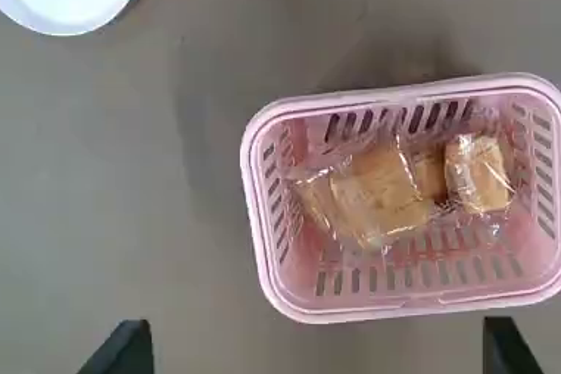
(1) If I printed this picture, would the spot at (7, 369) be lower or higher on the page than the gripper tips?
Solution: The spot at (7, 369) is lower in the picture.
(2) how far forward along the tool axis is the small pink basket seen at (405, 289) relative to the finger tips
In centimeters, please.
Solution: About 32.9 cm, forward only.
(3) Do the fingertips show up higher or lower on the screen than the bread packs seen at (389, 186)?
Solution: The fingertips are lower in the frame.
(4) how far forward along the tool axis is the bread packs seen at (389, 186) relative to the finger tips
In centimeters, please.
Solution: About 34.1 cm, forward only.
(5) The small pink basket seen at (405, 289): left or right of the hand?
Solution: That's right.
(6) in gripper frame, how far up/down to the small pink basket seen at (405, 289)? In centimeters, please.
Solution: Move 13.0 cm down.
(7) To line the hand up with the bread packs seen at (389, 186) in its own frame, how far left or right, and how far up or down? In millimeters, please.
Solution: Move 38 mm to the right and 41 mm down.
